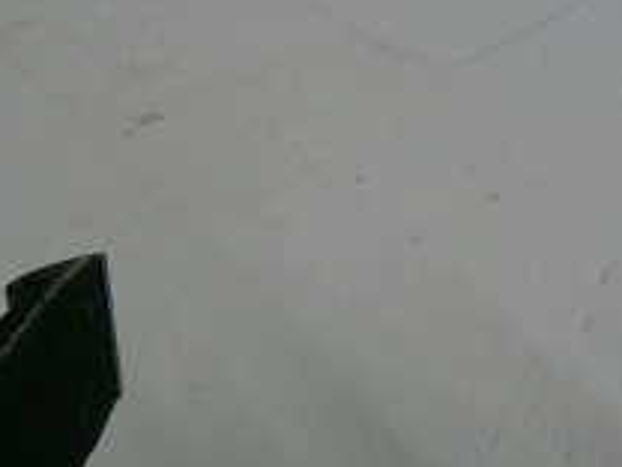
Question: Find the distance between the surface at [342, 52] and the camera. Use inches. Round it.
Answer: about 11 inches

Question: Say the depth of the surface at [139, 55]. Use inches. Round it.
Answer: about 11 inches

Question: What depth does the camera see the surface at [351, 339] at, in inches? Round it.
Answer: about 7 inches

Question: What distance is the surface at [306, 67] from the camera at, in inches? Round it.
Answer: about 10 inches

Question: Would the surface at [273, 306] be more than 4 inches from the camera in this shot?
Answer: yes

Question: Estimate the distance from the camera to the surface at [139, 13]. Use inches. Round it.
Answer: about 12 inches

Question: At what distance from the camera does the surface at [273, 118] appear, in inches? Round it.
Answer: about 9 inches

Question: how far between the surface at [139, 55] and the surface at [351, 339]
Use inches. Round it.
Answer: about 6 inches

